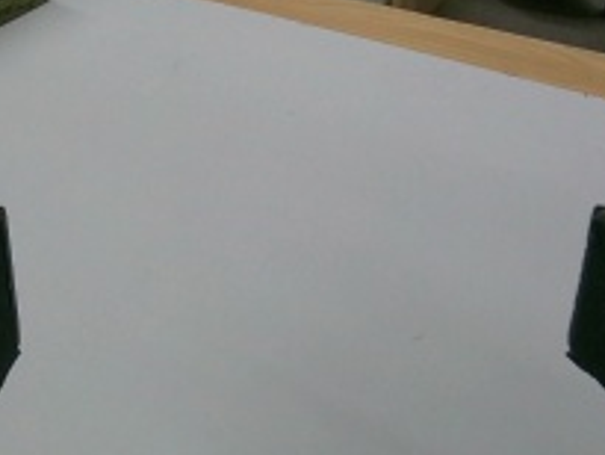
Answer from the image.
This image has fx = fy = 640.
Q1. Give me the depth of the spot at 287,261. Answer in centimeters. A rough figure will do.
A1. 31 cm.

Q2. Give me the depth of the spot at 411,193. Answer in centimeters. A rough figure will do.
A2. 34 cm.

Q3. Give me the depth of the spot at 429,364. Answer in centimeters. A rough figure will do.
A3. 26 cm.

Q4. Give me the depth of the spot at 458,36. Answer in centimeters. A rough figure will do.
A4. 50 cm.

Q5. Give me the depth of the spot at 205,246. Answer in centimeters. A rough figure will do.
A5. 31 cm.

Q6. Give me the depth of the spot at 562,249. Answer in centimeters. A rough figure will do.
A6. 31 cm.

